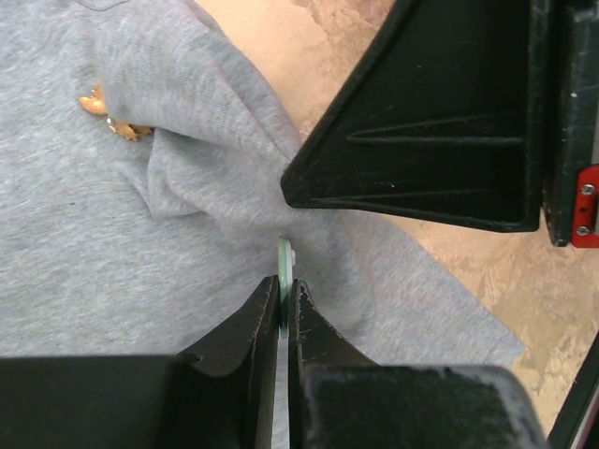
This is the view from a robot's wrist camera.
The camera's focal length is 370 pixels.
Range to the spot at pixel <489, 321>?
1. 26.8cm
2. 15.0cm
1
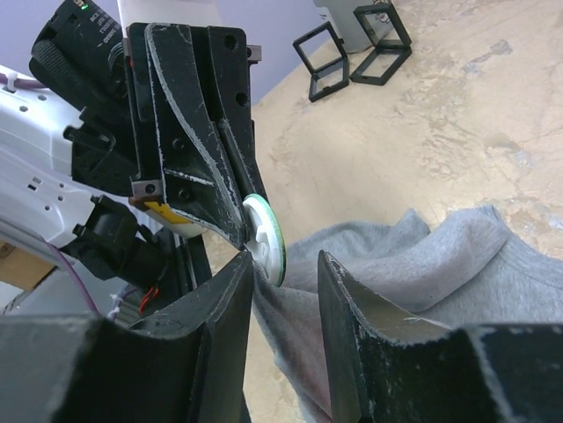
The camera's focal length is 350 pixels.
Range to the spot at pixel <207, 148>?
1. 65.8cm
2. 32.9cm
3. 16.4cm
3
